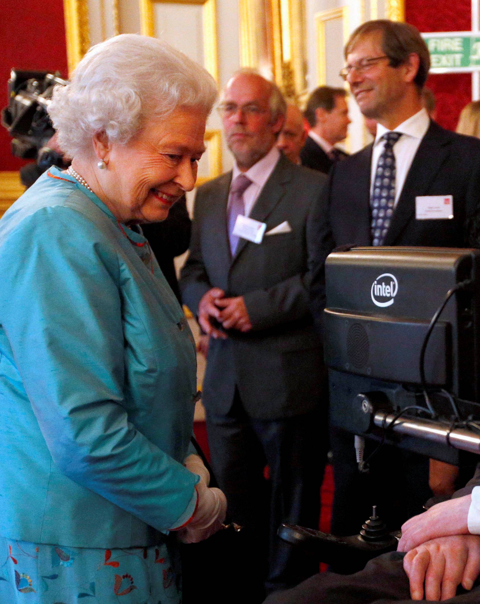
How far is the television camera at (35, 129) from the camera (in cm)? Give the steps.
Endpoints: (26, 70), (28, 187)
Physical size ≈ 37.9 cm
Apparent size = √((28 − 26)² + (187 − 70)²) = 117 px
Focal length ≈ 700 px
Distance = focal length × physical size / apparent size = 700 × 37.9 / 117 = 226.8 cm
